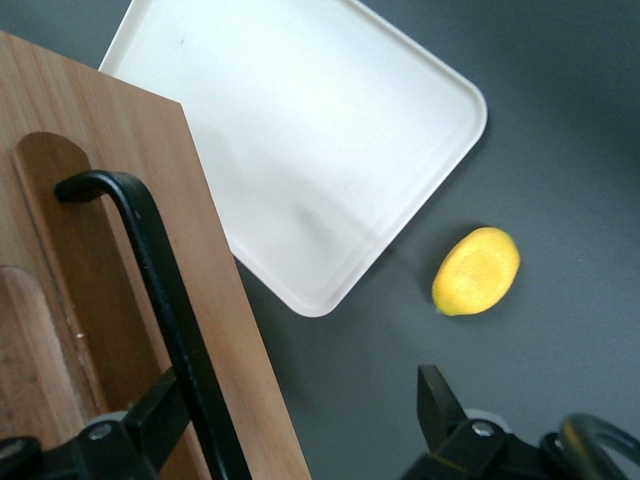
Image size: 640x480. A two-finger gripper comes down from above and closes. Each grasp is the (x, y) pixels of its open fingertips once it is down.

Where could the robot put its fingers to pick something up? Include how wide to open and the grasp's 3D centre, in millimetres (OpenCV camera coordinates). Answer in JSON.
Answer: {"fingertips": [[440, 242], [506, 300]], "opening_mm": 77, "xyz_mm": [134, 28, 348]}

